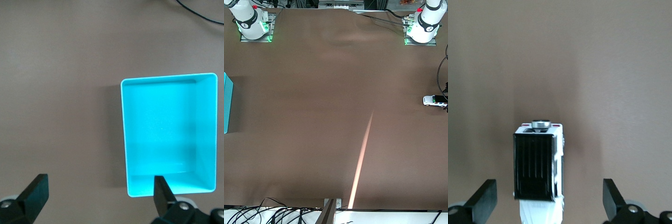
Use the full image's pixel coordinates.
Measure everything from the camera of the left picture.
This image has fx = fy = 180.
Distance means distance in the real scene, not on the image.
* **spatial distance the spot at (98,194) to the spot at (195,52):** 54.2 cm
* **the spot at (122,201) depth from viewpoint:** 60.3 cm
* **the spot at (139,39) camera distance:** 52.9 cm
